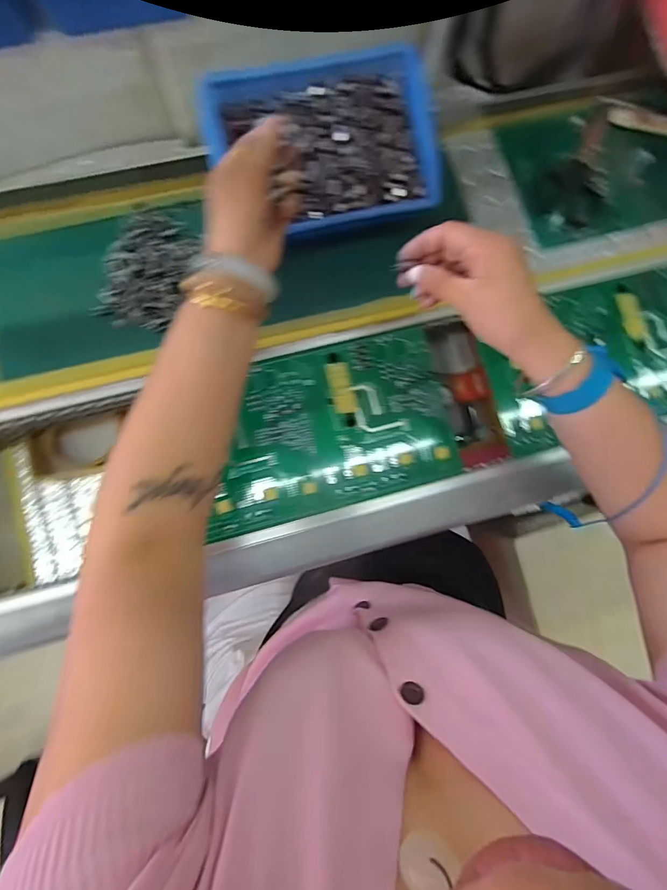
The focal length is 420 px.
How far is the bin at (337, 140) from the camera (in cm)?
37.6
